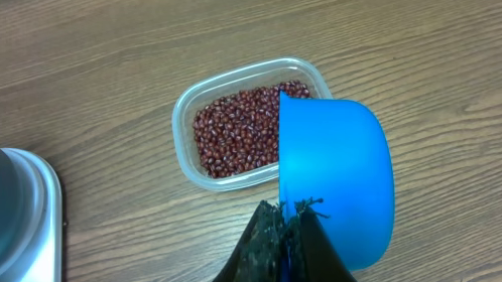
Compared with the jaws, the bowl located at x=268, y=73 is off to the left.
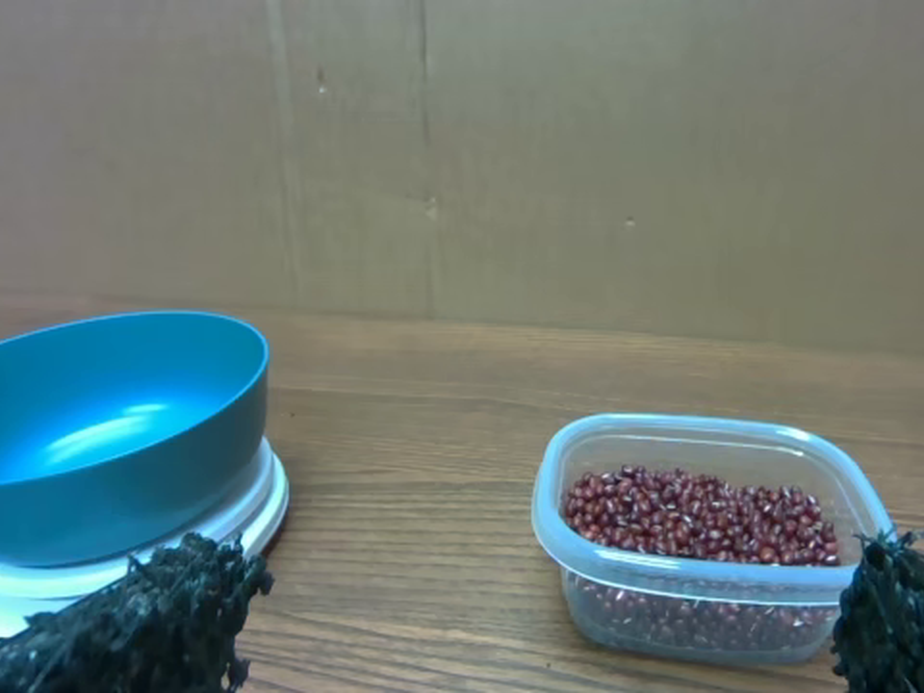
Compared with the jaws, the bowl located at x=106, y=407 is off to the left.
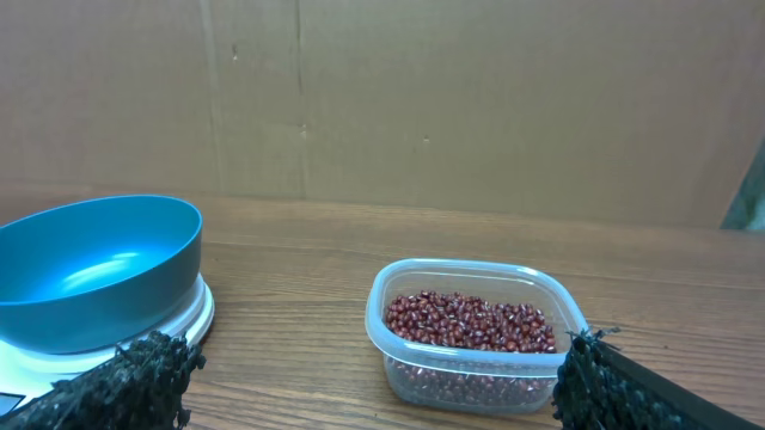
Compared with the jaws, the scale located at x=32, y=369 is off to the left.
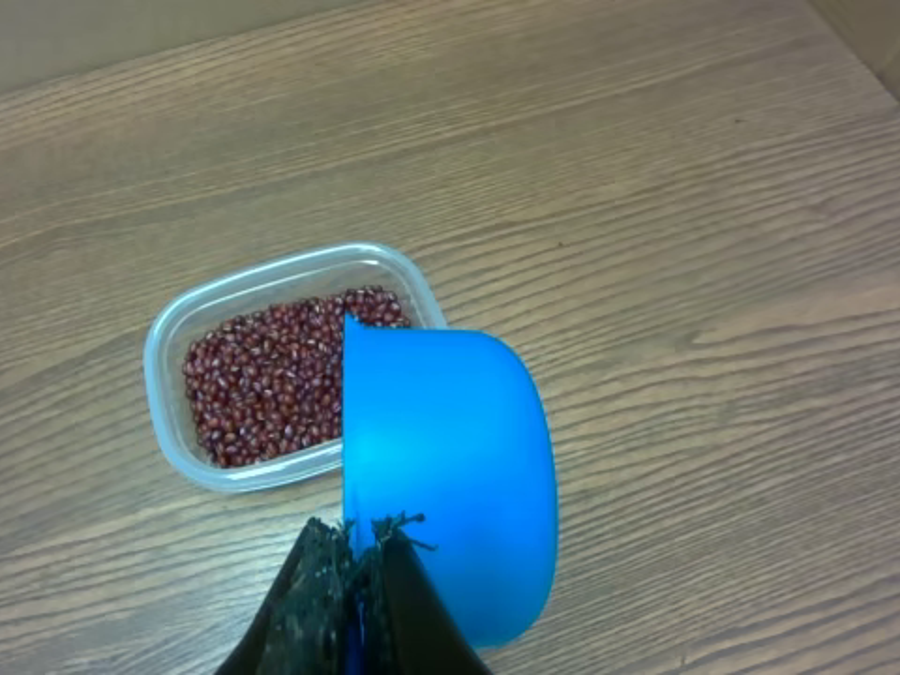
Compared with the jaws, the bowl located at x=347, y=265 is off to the left.
